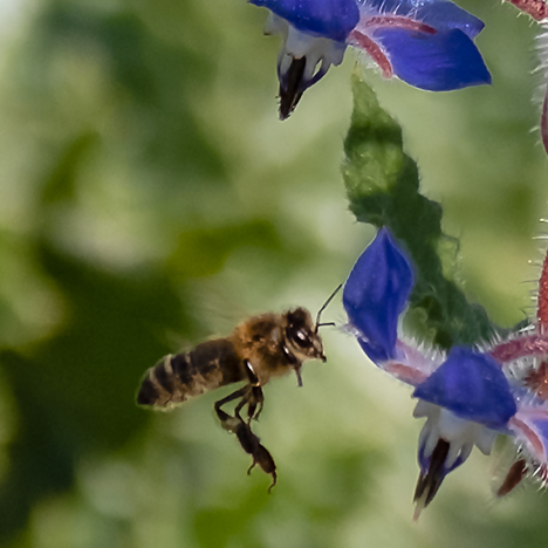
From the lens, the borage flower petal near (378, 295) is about 3.7 inches away.
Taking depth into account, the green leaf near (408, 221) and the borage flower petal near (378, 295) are 0.9 inches apart.
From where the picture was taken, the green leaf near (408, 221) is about 4.5 inches away.
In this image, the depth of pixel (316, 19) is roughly 3.6 inches.
